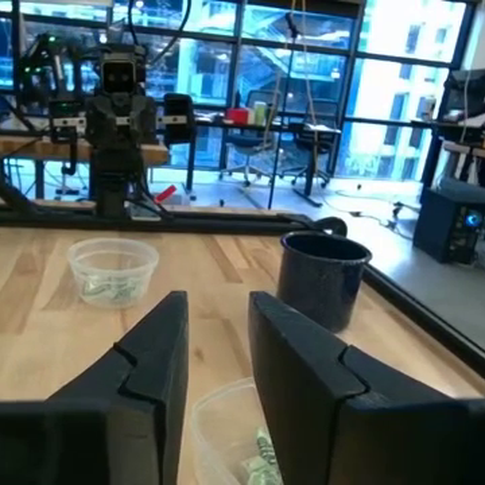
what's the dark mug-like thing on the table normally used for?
holding drinks
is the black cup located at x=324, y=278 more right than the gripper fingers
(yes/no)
yes
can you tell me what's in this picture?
a gripper's black fingers are over a wooden table with a dark cup and clear plastic containers holding green and white bits, with robot equipment and big windows in the background.
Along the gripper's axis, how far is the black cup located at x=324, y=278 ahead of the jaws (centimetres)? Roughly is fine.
about 32 cm
